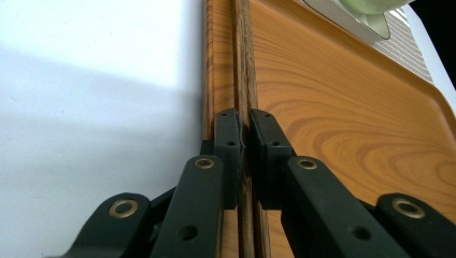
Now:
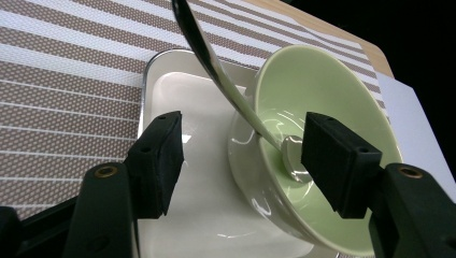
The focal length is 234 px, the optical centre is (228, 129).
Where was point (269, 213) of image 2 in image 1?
out of view
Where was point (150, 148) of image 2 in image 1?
on the gripper
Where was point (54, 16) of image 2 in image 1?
out of view
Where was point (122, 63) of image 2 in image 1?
out of view
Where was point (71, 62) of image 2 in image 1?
out of view
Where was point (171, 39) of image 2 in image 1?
out of view
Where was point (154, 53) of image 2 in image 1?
out of view
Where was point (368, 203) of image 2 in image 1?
on the gripper
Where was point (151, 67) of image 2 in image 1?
out of view
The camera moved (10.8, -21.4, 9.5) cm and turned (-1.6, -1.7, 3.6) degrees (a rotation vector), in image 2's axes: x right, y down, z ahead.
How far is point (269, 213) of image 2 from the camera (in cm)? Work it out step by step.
In image 1: out of view, so can't triangulate
Depth by eye: about 12.0 cm
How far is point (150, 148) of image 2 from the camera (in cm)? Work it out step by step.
In image 1: it moves with the camera, so can't triangulate
Depth by eye: about 7.4 cm
